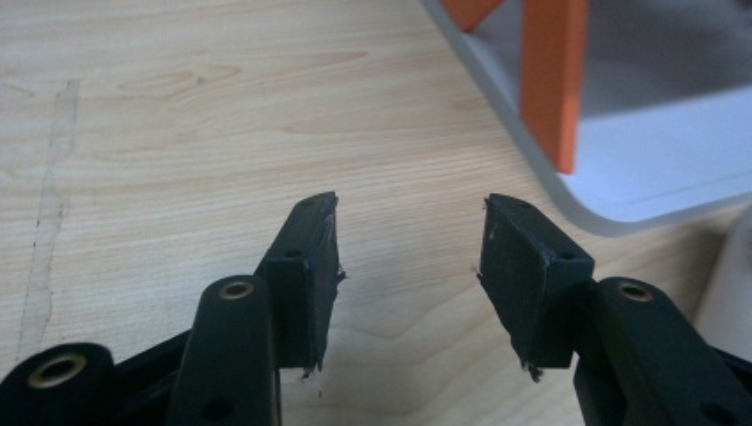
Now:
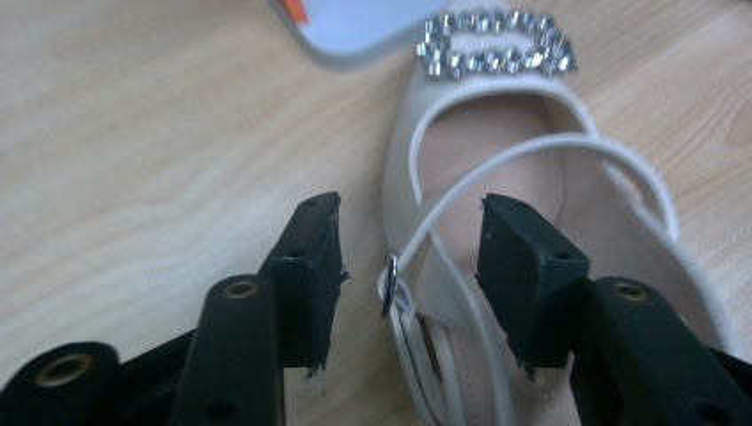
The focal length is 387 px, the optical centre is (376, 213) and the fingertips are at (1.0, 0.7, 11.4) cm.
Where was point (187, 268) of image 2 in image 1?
out of view
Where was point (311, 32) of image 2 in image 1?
[572, 181]
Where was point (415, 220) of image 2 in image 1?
out of view
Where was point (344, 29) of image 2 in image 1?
[617, 188]
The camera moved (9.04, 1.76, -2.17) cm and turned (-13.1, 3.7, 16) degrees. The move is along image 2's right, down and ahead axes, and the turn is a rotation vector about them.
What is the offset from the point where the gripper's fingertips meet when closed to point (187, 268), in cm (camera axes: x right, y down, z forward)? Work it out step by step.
Same point in image 1: out of view, so can't triangulate
Depth ≈ 15.9 cm
Right of the camera = (x - centre x) × depth / focal length = (187 - 376) × 15.9 / 387 = -7.8 cm
Down from the camera = (y - centre y) × depth / focal length = (268 - 213) × 15.9 / 387 = 2.3 cm
From the fingertips = (right, down, depth) - fingertips = (-7.8, 2.3, 15.9) - (1.0, 0.7, 11.4) = (-8.8, 1.6, 4.5) cm
If I closed now, would that point be between the fingertips? no
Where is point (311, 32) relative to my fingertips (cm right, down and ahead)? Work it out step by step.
Same point in image 1: (572, 181)
Lens distortion: small
Without the rotation = (572, 181) rotated by (13.1, -3.7, -16) degrees = (523, 40)
Shift in x = 523 - 311 = 212 px
Pixels from centre = 523 - 376 = 147 px
Depth = (focal length × move right - pixels from centre × move ahead) / shift = (387 × 9.04 - 147 × (-2.17)) / 212 = (3498.48 - (-318.99)) / 212 = 3817.47 / 212 = 18.0 cm
Right of the camera = (x - centre x) × depth / focal length = (311 - 376) × 18.0 / 387 = -3.0 cm
Down from the camera = (y - centre y) × depth / focal length = (32 - 213) × 18.0 / 387 = -8.4 cm
From the fingertips = (right, down, depth) - fingertips = (-3.0, -8.4, 18.0) - (1.0, 0.7, 11.4) = (-4.0, -9.1, 6.6) cm
If I closed now, would that point be between the fingertips? no
